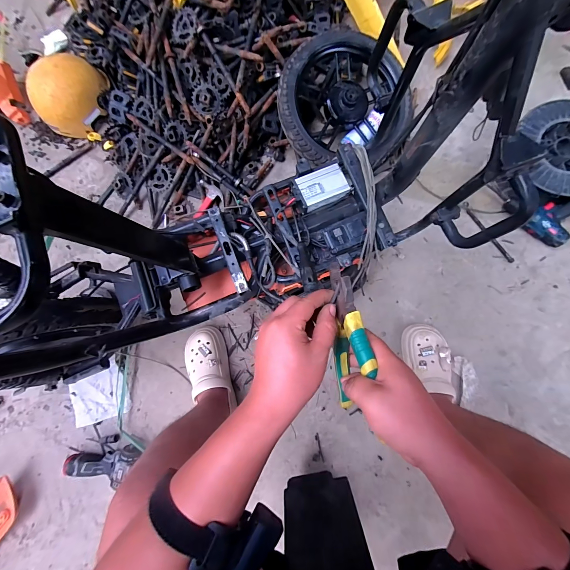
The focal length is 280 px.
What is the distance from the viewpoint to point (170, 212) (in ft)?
2.958

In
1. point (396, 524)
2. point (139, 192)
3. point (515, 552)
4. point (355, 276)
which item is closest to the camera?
point (515, 552)

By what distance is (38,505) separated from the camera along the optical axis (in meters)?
0.785

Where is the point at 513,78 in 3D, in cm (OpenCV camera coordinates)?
(23.0, -20.8, 28.2)

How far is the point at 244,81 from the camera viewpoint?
81.3 centimetres

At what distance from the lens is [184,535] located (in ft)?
0.742

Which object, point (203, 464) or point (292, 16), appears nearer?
point (203, 464)

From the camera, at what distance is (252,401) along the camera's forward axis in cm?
27.2

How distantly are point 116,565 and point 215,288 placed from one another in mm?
471

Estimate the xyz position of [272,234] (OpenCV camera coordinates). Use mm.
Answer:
(-26, -104, 570)

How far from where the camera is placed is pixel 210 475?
24.2 centimetres

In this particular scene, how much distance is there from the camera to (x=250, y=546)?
0.841 ft

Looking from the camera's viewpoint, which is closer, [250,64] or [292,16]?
[250,64]

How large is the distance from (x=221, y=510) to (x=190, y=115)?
96.1 centimetres

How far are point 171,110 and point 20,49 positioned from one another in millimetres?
834

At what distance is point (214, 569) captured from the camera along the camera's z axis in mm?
229

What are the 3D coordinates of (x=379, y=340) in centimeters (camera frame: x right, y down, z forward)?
(10.4, 6.2, 31.0)

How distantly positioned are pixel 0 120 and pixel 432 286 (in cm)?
90.8

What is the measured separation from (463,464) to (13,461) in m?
1.144

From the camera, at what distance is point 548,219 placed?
77.9 cm

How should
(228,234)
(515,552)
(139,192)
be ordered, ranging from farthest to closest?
(139,192)
(228,234)
(515,552)

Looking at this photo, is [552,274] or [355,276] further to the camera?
[552,274]

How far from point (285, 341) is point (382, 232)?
0.364m
